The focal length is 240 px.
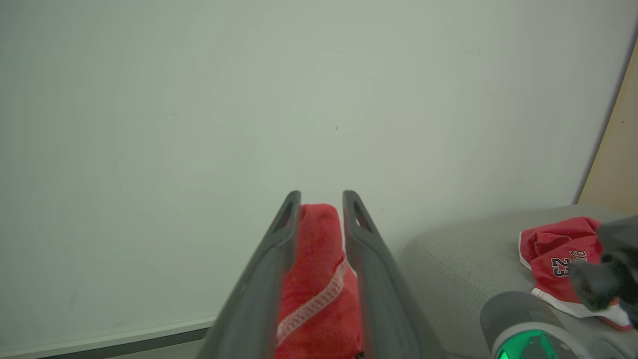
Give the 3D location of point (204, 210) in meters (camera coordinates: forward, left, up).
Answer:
(0.596, 0.288, -0.050)

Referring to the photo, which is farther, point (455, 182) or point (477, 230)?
point (455, 182)

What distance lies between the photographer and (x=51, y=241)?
510mm

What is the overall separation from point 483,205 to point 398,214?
1.283ft

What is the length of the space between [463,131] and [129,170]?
3.024 feet

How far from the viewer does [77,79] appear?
16.90 inches

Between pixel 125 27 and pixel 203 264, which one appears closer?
pixel 125 27

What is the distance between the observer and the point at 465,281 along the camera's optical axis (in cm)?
52.0

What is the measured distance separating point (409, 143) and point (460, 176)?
0.867ft

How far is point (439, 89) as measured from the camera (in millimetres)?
685

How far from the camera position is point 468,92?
72.2 centimetres

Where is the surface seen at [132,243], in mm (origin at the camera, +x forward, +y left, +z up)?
(569, 454, -128)

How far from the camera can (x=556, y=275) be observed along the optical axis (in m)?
0.430

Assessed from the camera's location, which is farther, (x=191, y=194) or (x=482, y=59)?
(x=482, y=59)

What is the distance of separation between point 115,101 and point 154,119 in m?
0.073

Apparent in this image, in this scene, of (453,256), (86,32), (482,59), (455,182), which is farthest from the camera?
(455,182)

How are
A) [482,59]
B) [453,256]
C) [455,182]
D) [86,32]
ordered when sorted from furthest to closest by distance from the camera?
[455,182] → [482,59] → [453,256] → [86,32]

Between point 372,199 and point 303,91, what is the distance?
37.1 centimetres

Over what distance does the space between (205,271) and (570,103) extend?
142.3 cm

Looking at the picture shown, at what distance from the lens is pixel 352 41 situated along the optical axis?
1.850 ft

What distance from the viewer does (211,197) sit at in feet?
1.937

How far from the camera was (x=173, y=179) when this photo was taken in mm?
548

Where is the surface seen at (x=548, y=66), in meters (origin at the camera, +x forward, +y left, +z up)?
(0.789, -0.778, 0.426)
